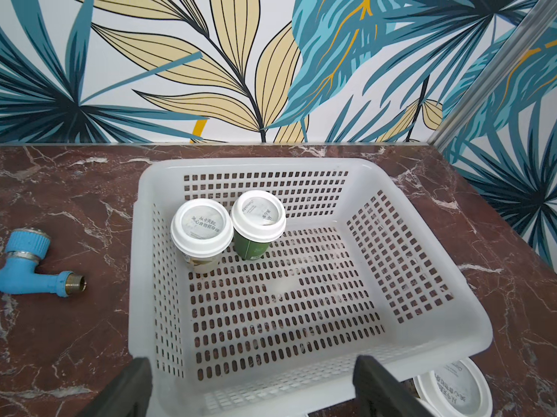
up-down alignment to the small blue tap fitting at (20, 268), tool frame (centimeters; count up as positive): -8.1
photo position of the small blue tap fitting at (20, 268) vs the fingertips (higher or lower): higher
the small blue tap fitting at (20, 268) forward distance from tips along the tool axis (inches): 6.6
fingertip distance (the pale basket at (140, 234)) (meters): 0.188
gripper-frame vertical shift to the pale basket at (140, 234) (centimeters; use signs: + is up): -3.2
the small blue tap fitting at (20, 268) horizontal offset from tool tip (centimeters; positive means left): 25.9
